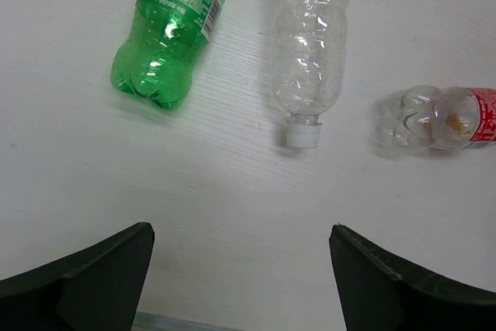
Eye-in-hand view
Lateral offset, tool tip to the red-label bottle near [443, 117]? I need it in cm.
18.5 cm right
Give me the side offset to the green bottle near [163, 51], measured from the fingertips. I need it in cm.
6.3 cm left
Distance from the jaw tips to the red-label bottle near [443, 117] along the approach axis? I need it in cm.
16.7 cm
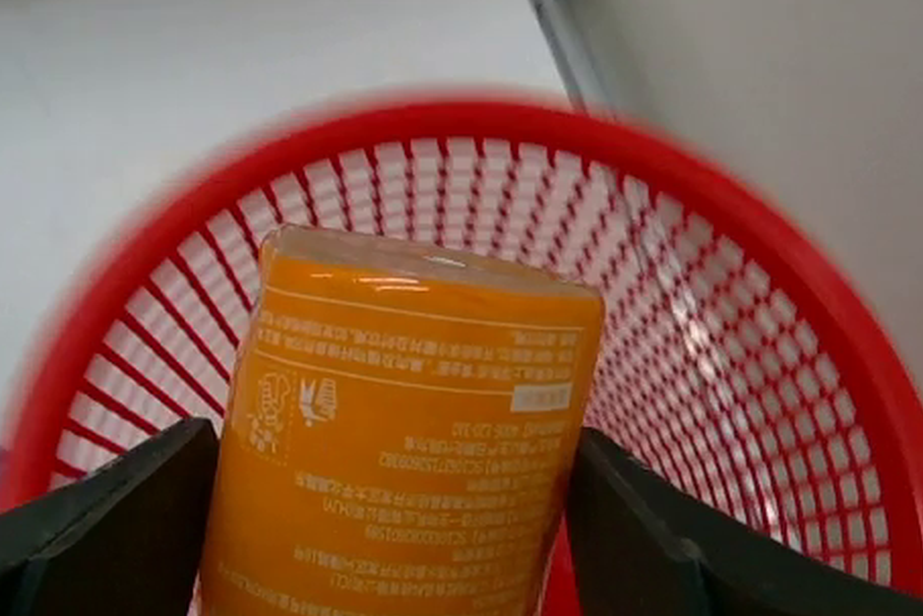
Lateral offset, tool tip to the stubby orange bottle? I need it in cm.
0.4 cm right
